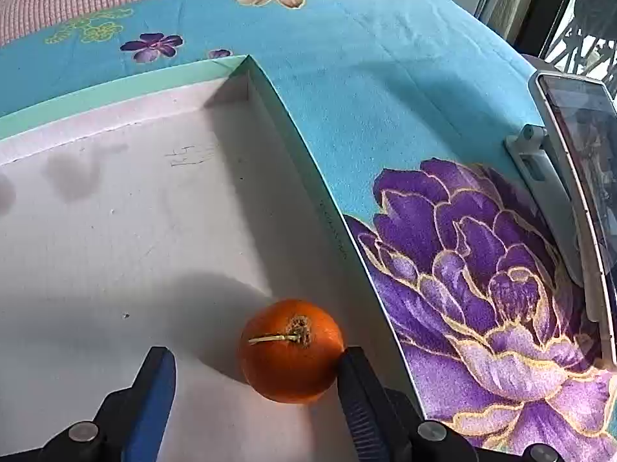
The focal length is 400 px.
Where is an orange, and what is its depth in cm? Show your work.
Position in the image: (293, 350)
Edge pixels: (274, 401), (306, 300)
Size in pixels = sqrt((306 - 274)^2 + (401 - 300)^2) = 106 px
Physical size: about 3.4 cm
Distance = focal length * physical size / size in pixels = 400 * 3.4 / 106 = 12.8 cm
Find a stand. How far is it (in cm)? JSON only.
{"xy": [548, 186], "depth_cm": 18.1}
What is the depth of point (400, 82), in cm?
22.5
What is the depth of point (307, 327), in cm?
12.1
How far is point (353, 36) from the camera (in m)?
0.26
